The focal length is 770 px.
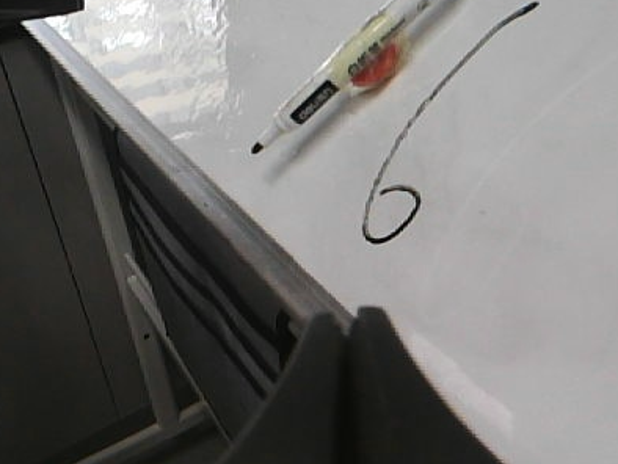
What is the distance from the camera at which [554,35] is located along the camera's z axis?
319 millimetres

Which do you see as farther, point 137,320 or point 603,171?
point 137,320

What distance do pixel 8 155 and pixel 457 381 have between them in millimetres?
926

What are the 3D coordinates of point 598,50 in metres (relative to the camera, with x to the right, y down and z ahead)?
(0.117, -0.073, 0.301)

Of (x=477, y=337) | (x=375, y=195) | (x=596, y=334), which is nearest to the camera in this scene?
(x=596, y=334)

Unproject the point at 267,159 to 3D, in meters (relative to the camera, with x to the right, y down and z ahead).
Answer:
(-0.023, -0.041, 0.430)

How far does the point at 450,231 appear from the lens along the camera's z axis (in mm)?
319

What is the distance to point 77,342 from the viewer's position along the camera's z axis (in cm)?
128.1

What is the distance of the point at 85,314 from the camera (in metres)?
1.264

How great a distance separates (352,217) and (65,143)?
0.836 meters

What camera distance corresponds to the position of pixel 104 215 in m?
1.117

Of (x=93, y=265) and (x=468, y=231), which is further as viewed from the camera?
(x=93, y=265)

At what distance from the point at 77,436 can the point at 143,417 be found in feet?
0.374

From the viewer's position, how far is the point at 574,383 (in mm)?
264

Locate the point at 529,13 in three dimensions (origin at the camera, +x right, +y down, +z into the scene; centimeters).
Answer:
(9.9, -9.8, 33.4)

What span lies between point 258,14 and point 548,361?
31.7cm

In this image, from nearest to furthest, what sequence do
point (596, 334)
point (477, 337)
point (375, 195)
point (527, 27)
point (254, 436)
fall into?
1. point (254, 436)
2. point (596, 334)
3. point (477, 337)
4. point (527, 27)
5. point (375, 195)

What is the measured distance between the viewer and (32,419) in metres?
1.311

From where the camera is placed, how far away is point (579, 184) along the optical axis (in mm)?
286

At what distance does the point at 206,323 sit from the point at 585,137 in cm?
29.6

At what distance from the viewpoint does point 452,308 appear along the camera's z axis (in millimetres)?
306

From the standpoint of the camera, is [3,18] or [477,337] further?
[3,18]

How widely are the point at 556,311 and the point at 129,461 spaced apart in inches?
50.45
